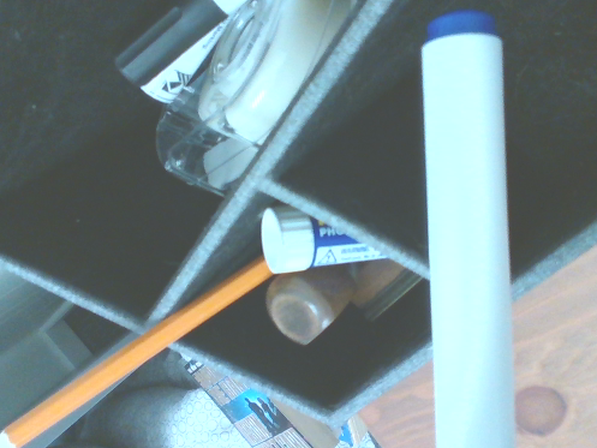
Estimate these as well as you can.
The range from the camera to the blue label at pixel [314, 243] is 0.198 metres.
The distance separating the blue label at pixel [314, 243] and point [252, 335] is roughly 0.058 metres.
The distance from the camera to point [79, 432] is 1.340 metres.
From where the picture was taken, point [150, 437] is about 1.108 metres away.
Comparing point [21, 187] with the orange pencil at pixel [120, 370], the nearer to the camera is the orange pencil at pixel [120, 370].
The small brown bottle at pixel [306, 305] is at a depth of 0.217 metres.
